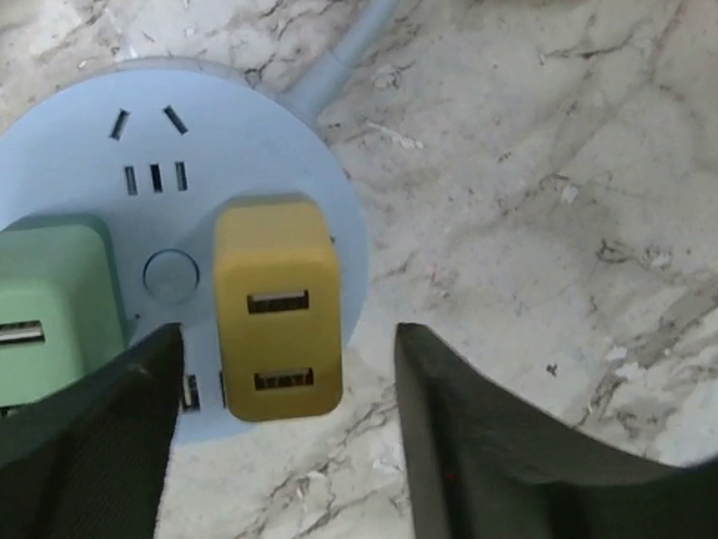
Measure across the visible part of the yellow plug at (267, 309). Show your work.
Real size ~ 2.5 cm
Opposite edges: (217, 314), (339, 302)
Size in pixels = sqrt((339 - 217)**2 + (314 - 302)**2) = 123 px
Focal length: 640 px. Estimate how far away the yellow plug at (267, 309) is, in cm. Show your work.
Depth = focal length * real size / size in pixels = 640 * 2.5 / 123 = 13.0 cm
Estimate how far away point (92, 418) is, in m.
0.089
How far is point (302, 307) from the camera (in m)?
0.132
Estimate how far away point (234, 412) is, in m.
0.138
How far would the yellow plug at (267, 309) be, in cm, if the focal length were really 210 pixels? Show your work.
Depth = focal length * real size / size in pixels = 210 * 2.5 / 123 = 4.3 cm
